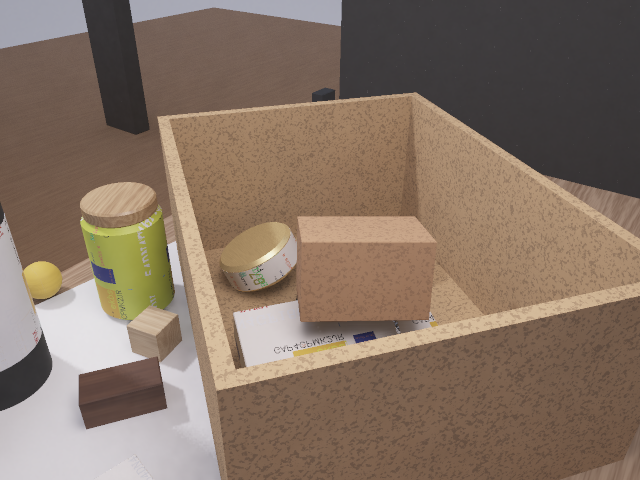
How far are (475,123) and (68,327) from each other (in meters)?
0.67

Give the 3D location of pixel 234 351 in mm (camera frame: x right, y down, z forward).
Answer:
(-81, 105, 529)

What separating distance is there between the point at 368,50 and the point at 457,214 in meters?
0.47

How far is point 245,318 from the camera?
0.49 metres

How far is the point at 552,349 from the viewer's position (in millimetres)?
332

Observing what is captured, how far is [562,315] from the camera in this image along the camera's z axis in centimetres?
31.9

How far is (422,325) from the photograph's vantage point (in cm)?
49.7

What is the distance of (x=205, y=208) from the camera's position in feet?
2.13

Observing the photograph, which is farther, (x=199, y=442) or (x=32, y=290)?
(x=32, y=290)

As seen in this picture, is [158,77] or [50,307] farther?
[158,77]

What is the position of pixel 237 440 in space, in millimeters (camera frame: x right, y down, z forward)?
(-42, 103, 288)

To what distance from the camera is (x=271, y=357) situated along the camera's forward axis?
461mm

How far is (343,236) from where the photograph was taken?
17.55 inches

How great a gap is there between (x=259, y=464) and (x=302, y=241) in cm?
17.8

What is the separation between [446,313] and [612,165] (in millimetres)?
417

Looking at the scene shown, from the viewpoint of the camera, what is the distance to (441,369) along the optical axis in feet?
1.02

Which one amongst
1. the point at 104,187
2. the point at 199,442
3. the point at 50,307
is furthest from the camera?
the point at 50,307
